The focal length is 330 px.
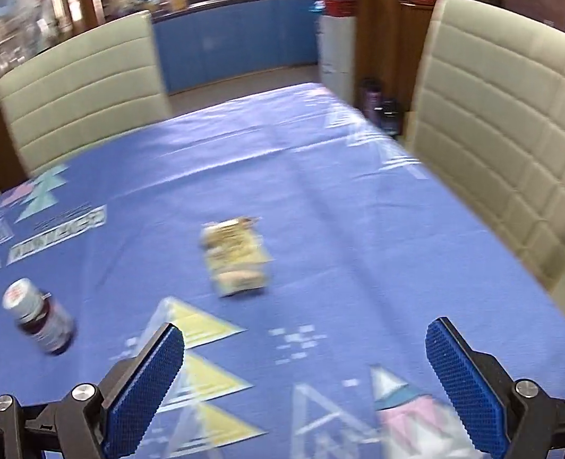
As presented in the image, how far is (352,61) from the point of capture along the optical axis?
5.975ft

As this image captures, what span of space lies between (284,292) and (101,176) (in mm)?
342

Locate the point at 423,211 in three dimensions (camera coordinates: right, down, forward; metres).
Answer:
(0.143, -0.018, 0.311)

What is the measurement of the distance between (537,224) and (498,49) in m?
0.26

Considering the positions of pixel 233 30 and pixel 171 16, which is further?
pixel 233 30

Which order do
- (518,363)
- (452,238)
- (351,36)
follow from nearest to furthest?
(518,363)
(452,238)
(351,36)

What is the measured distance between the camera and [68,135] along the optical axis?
0.60 meters

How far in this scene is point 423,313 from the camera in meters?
0.23

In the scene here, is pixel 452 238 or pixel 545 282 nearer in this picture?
pixel 452 238

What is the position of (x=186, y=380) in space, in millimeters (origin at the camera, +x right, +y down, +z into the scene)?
(-73, 111, 218)

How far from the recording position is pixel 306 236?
0.30 m

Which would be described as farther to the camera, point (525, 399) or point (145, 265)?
point (145, 265)

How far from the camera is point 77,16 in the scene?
101.2cm

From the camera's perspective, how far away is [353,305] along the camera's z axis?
0.25 meters

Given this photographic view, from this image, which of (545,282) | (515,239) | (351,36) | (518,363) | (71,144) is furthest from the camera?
(351,36)

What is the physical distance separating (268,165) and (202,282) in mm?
174

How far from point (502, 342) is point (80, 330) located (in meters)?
0.36

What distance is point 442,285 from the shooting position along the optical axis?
9.78 inches

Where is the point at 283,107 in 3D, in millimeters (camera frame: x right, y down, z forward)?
(-1, -198, 503)

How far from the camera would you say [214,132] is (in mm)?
469

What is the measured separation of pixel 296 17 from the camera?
2571 millimetres

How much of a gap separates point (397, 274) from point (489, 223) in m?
0.32

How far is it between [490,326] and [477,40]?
0.42 meters
